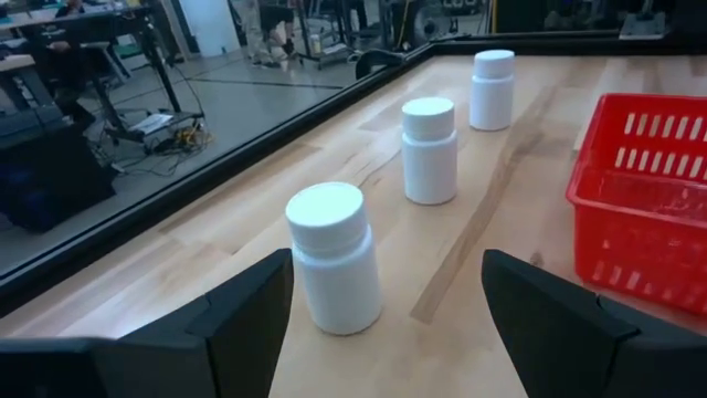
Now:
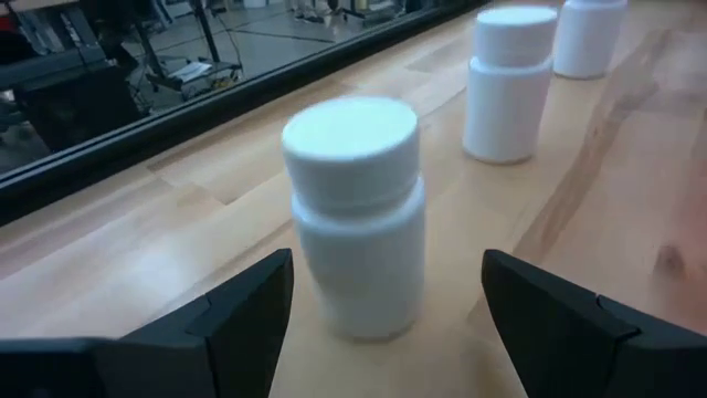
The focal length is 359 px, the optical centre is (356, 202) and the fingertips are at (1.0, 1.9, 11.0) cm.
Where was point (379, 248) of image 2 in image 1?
[348, 274]
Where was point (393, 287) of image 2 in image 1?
[359, 297]
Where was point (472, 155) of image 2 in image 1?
[411, 200]
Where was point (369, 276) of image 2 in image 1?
[343, 290]
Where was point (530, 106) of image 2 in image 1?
[446, 165]
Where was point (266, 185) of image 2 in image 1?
[261, 236]
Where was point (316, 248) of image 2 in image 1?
[310, 276]
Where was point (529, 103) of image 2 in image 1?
[445, 163]
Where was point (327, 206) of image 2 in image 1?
[315, 251]
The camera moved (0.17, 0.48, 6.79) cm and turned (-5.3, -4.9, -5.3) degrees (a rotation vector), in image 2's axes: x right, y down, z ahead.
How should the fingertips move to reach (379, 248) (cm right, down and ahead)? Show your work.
In image 1: (348, 274)
Lens distortion: small
Without the rotation = (348, 274) rotated by (5.3, 4.9, 5.3) degrees = (374, 240)
Disparity in y = 240 − 248 = -8 px, too small to triangulate
Depth ≈ 9.6 cm
Right of the camera = (x − centre x) × depth ÷ focal length = (379 − 356) × 9.6 ÷ 359 = 0.6 cm
Down from the camera = (y − centre y) × depth ÷ focal length = (248 − 202) × 9.6 ÷ 359 = 1.2 cm
From the fingertips = (right, down, depth) − fingertips = (0.6, 1.2, 9.6) − (1.0, 1.9, 11.0) = (-0.4, -0.7, -1.4) cm
Would the fingertips close on that exact spot? maybe
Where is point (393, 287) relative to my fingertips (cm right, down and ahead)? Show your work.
In image 1: (359, 297)
Lens distortion: small
Without the rotation = (359, 297) rotated by (5.3, 4.9, 5.3) degrees = (382, 264)
Disparity in y = 264 − 287 = -23 px
Pixels from centre = 264 − 202 = 62 px
Depth = (focal length × move down − pixels from centre × move ahead) ÷ disparity = (359 × 0.48 − 62 × 6.79) ÷ (-23) = (172.32 − 420.98) ÷ (-23) = -248.66 ÷ (-23) = 10.8 cm
Right of the camera = (x − centre x) × depth ÷ focal length = (393 − 356) × 10.8 ÷ 359 = 1.1 cm
Down from the camera = (y − centre y) × depth ÷ focal length = (287 − 202) × 10.8 ÷ 359 = 2.6 cm
From the fingertips = (right, down, depth) − fingertips = (1.1, 2.6, 10.8) − (1.0, 1.9, 11.0) = (0.1, 0.7, -0.2) cm
Would the fingertips close on that exact spot? yes
